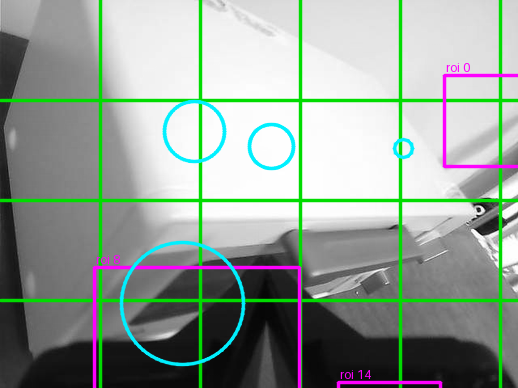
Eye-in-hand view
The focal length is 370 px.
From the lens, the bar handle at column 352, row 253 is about 8.3 inches away.
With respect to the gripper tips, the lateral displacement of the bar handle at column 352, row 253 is 1.9 inches to the right.
